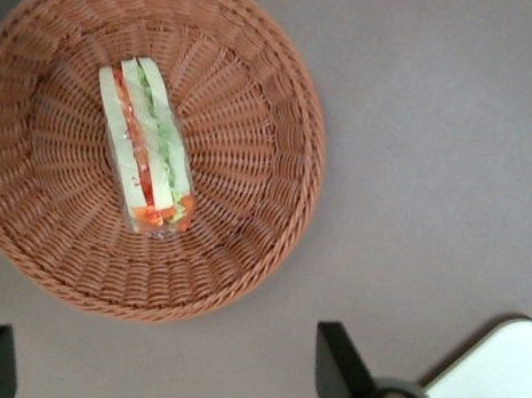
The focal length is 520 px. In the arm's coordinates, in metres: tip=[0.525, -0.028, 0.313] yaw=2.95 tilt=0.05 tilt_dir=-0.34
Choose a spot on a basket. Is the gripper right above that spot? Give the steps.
Basket: pixel (242, 89)
Spot straight below the gripper: (233, 167)
Error right in the picture ≈ 0.007 m
Error up in the picture ≈ 0.067 m
Picture right, in the arm's axes = (cos(yaw), sin(yaw)) = (cos(2.95), sin(2.95)) = (-0.982, 0.190)
Picture up, in the arm's axes = (-sin(yaw), cos(yaw)) = (-0.190, -0.982)
Move = error right · picture right + error up · picture up = 0.007 · (-0.982, 0.190) + 0.067 · (-0.190, -0.982) = (-0.020, -0.064) m
Target = tip + move = (0.525, -0.028) + (-0.020, -0.064) = (0.505, -0.092) m
Distance to move = √((-0.020)² + (-0.064)²) = 0.067 m
Lined up (within 0.02 m)? 0.067 ≥ 0.02, so no
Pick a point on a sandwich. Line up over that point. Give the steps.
Sandwich: pixel (150, 153)
Spot straight below the gripper: (233, 167)
Error right in the picture ≈ -0.055 m
Error up in the picture ≈ 0.024 m
Picture right, in the arm's axes = (cos(yaw), sin(yaw)) = (cos(2.95), sin(2.95)) = (-0.982, 0.190)
Picture up, in the arm's axes = (-sin(yaw), cos(yaw)) = (-0.190, -0.982)
Move = error right · picture right + error up · picture up = -0.055 · (-0.982, 0.190) + 0.024 · (-0.190, -0.982) = (0.049, -0.034) m
Target = tip + move = (0.525, -0.028) + (0.049, -0.034) = (0.574, -0.062) m
Distance to move = √(0.049² + (-0.034)²) = 0.060 m
Lined up to begin with (within 0.02 m)? 0.060 ≥ 0.02, so no
